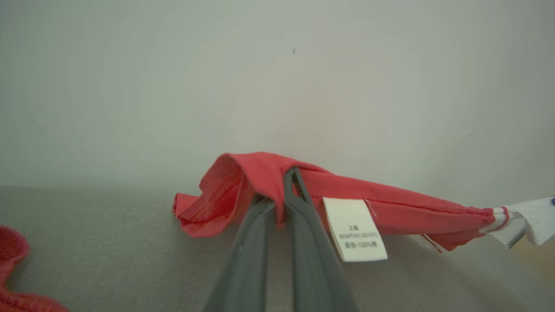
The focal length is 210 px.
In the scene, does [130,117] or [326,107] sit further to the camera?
[326,107]

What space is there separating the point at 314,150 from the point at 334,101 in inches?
4.52

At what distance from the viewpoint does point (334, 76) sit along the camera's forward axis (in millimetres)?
411

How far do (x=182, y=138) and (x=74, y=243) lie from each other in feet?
0.74

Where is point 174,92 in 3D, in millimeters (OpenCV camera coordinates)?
(-167, -95, 349)

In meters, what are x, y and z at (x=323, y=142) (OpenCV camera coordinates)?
(0.106, -0.014, 0.474)

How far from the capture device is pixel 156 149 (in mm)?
382

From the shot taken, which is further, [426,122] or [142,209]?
[426,122]

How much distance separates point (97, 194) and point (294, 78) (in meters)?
0.35

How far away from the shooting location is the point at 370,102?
46.1 centimetres

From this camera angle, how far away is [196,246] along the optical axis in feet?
0.76

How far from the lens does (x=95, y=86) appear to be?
315 mm

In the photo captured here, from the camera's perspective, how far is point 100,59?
0.992 ft

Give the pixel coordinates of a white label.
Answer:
(355, 229)

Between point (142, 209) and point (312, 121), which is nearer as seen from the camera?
point (142, 209)

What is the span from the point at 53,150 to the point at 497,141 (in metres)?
1.09

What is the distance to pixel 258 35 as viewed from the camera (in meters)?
0.34

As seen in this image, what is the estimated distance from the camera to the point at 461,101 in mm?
528
